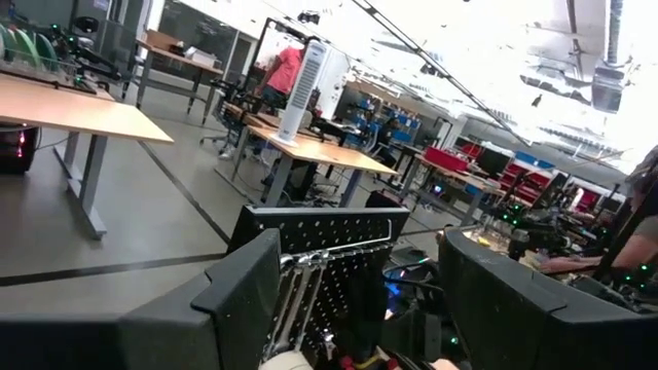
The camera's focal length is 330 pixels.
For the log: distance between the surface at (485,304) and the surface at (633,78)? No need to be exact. The distance is about 5.8 m.
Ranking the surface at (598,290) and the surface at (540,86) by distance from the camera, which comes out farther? It would be the surface at (540,86).
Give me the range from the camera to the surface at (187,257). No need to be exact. That's 2.3 m.
